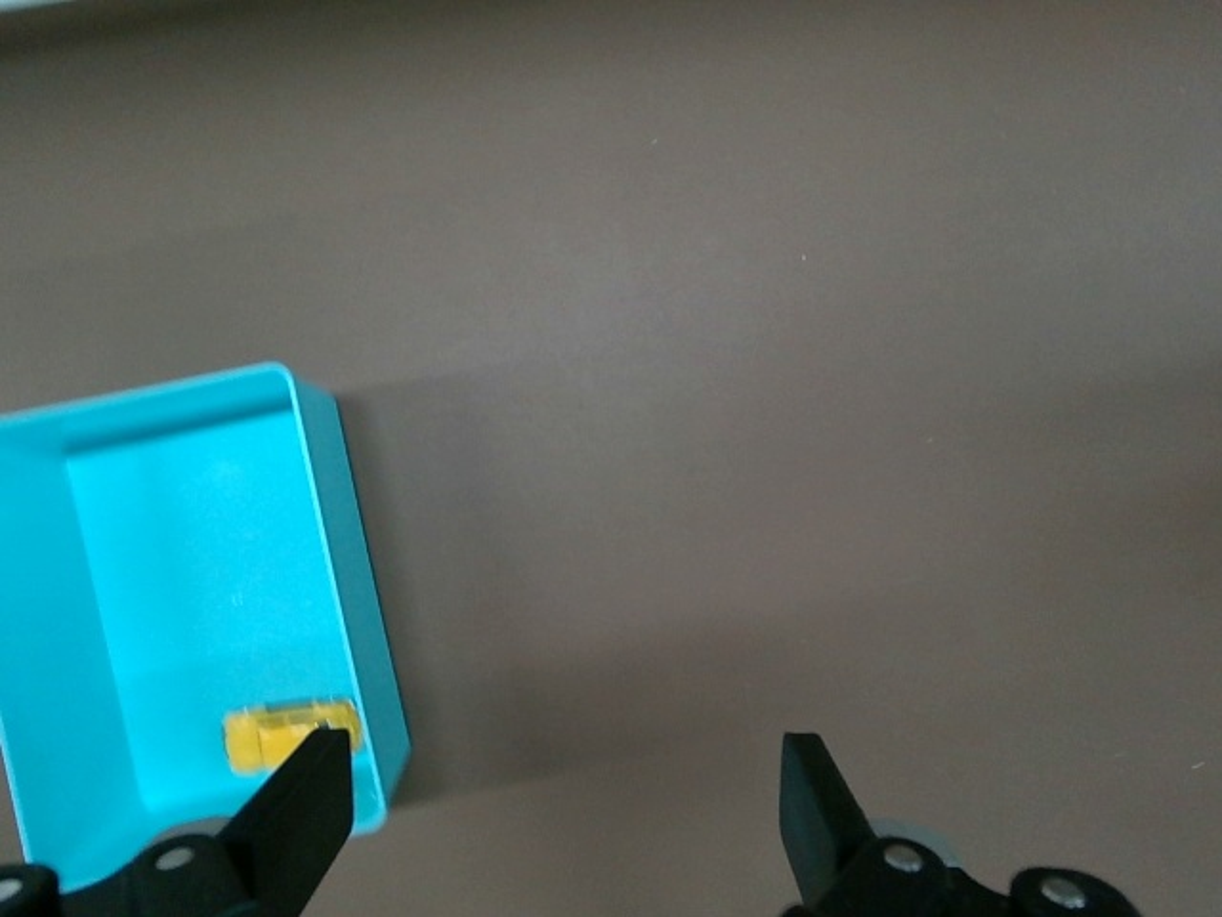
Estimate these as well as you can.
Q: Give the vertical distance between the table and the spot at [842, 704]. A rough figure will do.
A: 0.00 m.
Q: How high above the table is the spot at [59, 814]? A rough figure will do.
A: 0.09 m.
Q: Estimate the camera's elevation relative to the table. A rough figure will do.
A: 0.58 m.
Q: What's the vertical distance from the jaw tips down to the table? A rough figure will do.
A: 0.42 m.
